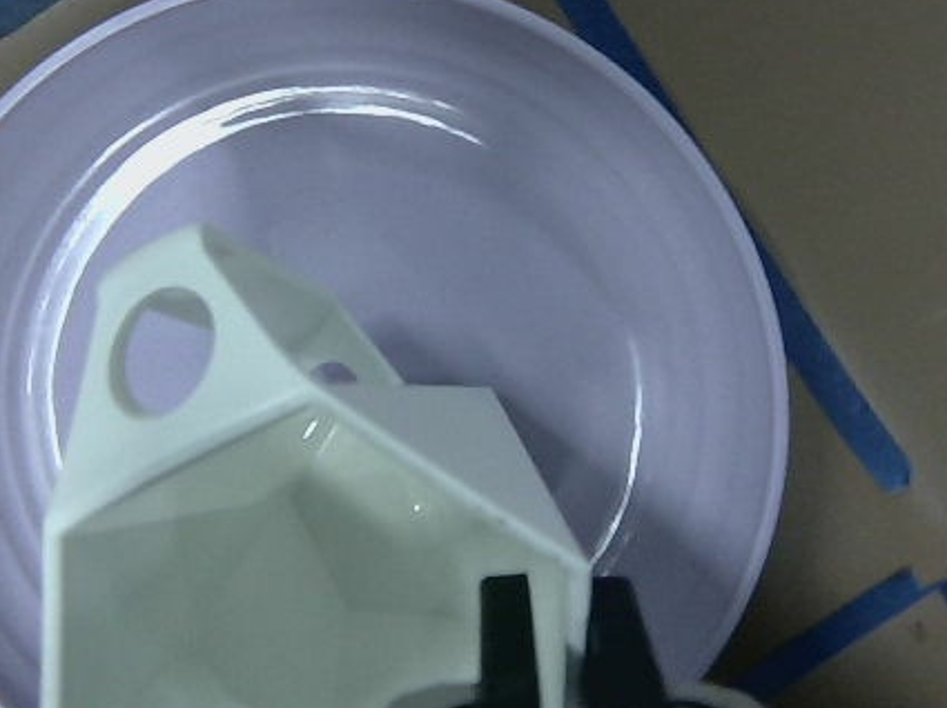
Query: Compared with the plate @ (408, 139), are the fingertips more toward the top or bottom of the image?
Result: Bottom.
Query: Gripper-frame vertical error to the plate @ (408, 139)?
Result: 7.7 cm up.
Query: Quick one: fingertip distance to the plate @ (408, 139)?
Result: 12.0 cm.
